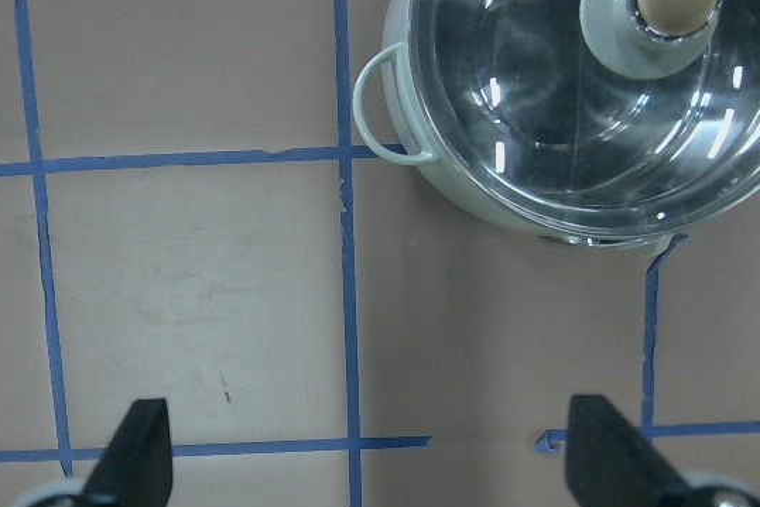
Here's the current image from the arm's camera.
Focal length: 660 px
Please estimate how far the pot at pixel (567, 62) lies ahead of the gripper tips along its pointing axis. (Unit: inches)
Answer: Roughly 12.9 inches.
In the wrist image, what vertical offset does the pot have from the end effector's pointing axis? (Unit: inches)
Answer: Go 4.2 inches up.
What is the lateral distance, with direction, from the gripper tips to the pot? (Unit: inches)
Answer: I'd say 6.0 inches to the right.
